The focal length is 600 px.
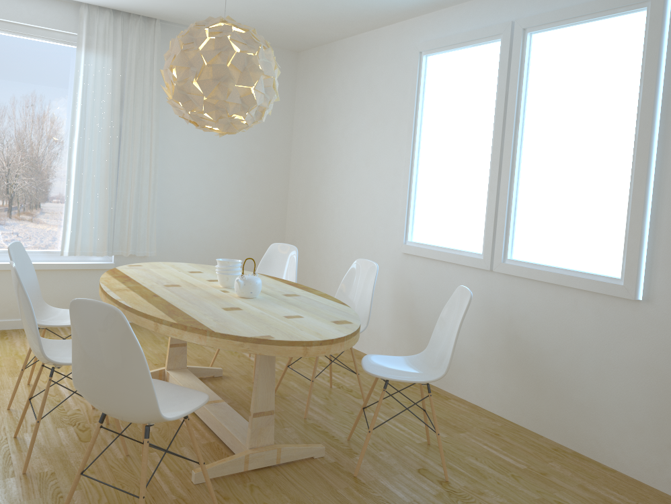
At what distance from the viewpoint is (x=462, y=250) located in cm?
404

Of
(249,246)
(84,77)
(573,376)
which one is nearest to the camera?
(573,376)

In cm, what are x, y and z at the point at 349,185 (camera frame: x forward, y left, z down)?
(520, -13, -59)

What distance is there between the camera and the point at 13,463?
8.97ft

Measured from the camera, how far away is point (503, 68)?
371 cm

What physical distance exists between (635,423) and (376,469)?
4.39ft

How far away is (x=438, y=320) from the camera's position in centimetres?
321

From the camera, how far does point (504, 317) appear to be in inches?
149

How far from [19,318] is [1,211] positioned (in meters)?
0.89

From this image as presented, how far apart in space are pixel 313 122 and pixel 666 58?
3380mm

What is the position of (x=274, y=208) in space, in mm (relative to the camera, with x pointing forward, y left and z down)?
(6061, 622, -448)

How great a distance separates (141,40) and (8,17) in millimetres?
1020

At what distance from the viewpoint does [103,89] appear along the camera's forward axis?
495 centimetres

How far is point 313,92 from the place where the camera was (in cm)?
572

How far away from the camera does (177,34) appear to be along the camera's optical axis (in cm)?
528

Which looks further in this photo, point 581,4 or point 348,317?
point 581,4

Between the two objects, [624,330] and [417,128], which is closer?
[624,330]

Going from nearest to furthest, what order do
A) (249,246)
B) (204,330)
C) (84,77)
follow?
(204,330) → (84,77) → (249,246)

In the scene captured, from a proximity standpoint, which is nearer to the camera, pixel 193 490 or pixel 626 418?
pixel 193 490

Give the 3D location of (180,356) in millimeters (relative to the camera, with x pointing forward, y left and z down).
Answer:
(3920, 1009, 680)

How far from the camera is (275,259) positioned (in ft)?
14.9

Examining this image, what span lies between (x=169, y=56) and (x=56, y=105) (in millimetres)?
2363

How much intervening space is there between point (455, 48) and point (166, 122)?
2.70m
